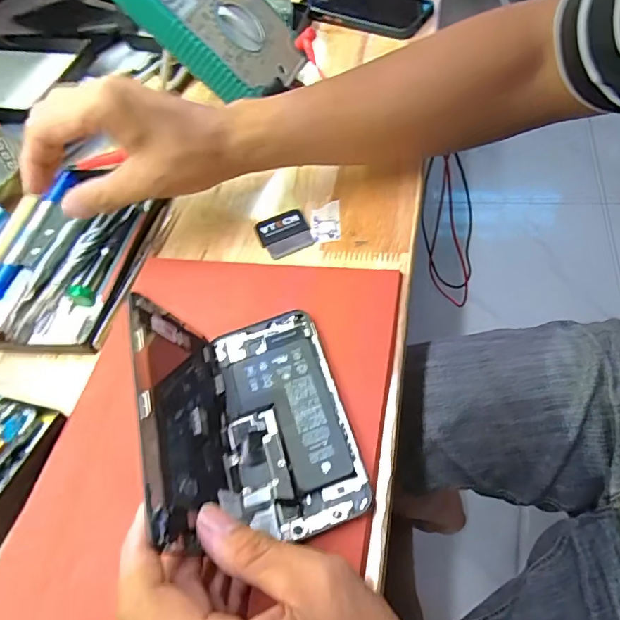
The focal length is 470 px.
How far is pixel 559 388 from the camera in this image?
38.4cm

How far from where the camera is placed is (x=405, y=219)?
366 millimetres

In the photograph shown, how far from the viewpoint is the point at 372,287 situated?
327 mm

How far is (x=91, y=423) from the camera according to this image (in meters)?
0.317

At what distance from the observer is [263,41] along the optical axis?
1.485 feet

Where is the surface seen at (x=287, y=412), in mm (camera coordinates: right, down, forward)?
(-11, 62, 282)

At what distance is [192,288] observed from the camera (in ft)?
1.164

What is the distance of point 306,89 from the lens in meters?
0.349

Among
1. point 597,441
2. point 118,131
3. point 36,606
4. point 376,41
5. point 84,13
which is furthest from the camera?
point 84,13

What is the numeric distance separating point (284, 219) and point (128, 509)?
0.229m

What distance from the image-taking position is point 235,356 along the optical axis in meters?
0.315

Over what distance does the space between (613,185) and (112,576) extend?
4.874ft

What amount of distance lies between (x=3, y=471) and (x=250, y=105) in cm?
28.1

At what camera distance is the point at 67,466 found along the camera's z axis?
0.306m

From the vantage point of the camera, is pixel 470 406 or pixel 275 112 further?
pixel 470 406

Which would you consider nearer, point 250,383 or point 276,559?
point 276,559

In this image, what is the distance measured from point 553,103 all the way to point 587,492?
336 mm

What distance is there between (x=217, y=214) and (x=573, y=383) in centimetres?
34.4

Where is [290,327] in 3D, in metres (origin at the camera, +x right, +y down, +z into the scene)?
(-0.010, 0.012, 0.319)

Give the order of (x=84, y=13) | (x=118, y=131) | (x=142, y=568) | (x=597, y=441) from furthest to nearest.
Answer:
(x=84, y=13)
(x=597, y=441)
(x=118, y=131)
(x=142, y=568)

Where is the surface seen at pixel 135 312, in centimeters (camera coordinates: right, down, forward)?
(-8.7, 0.3, 26.7)

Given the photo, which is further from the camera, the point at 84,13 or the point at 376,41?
the point at 84,13

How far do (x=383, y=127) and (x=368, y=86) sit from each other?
29 millimetres
